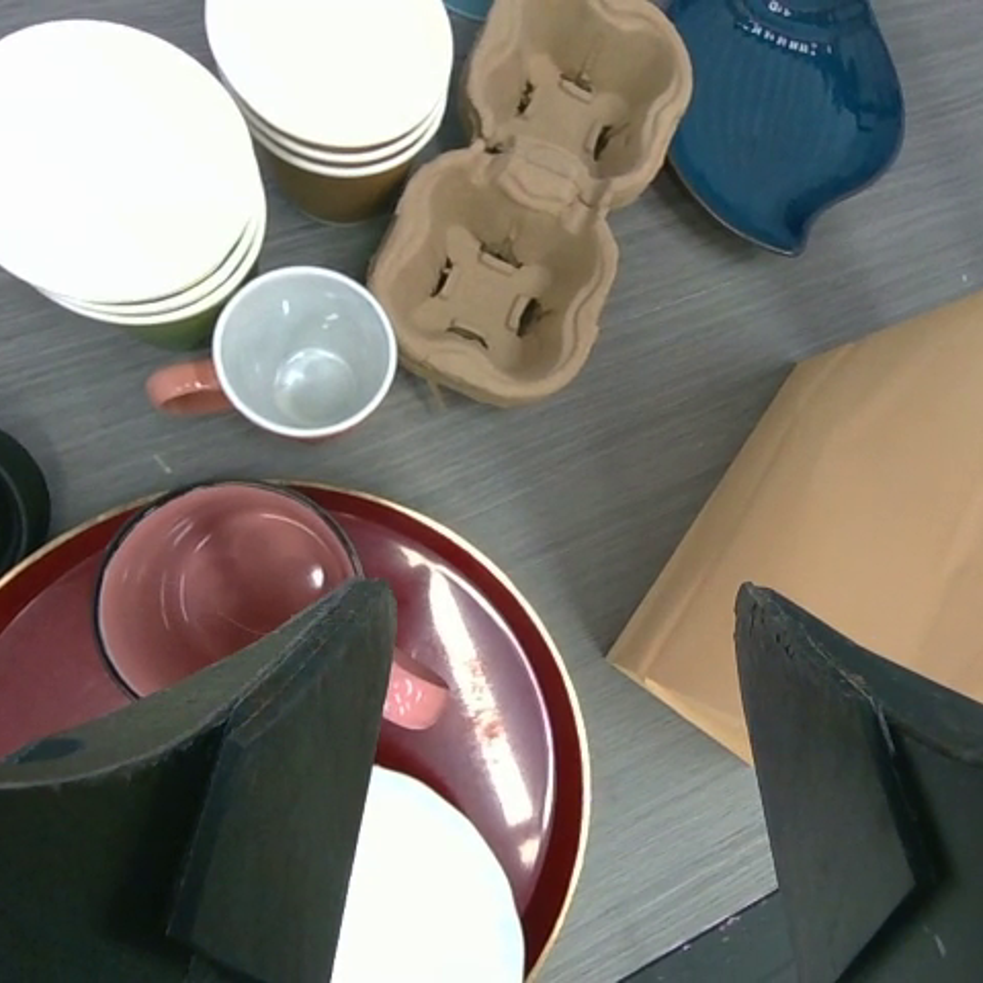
The side of the gripper that the kraft paper bag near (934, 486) is on is the right.
The side of the gripper that the blue shell-shaped dish near (793, 123) is on is the right.
To be level with the kraft paper bag, the gripper must still advance 0.088m.
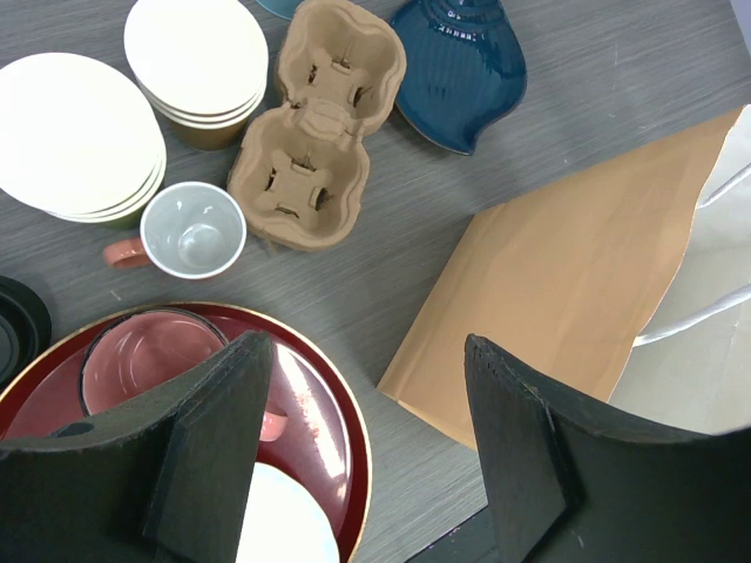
The side of the gripper that the kraft paper bag near (559, 272) is on is the right.
To be level with the kraft paper bag near (559, 272), the gripper must still advance 0.099m.
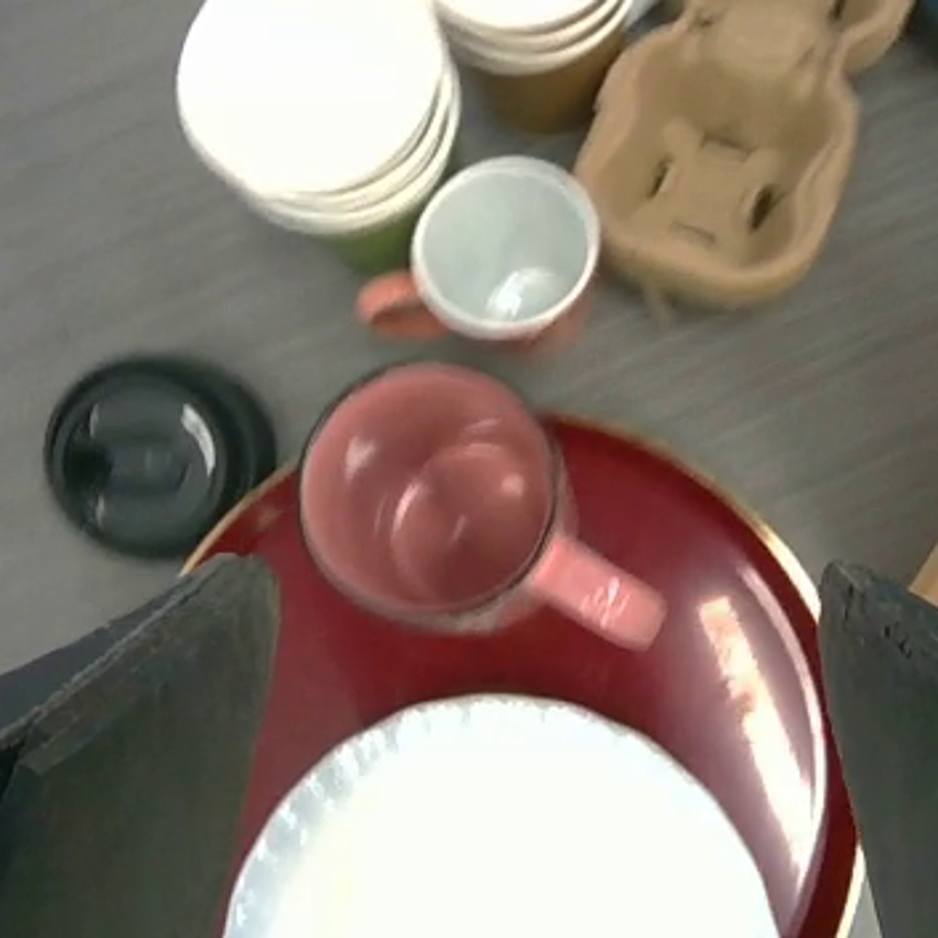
The side of the gripper that the cardboard cup carrier near (721, 139) is on is the right.
To be level with the black lid near (155, 439), the gripper must still advance 0.197m.
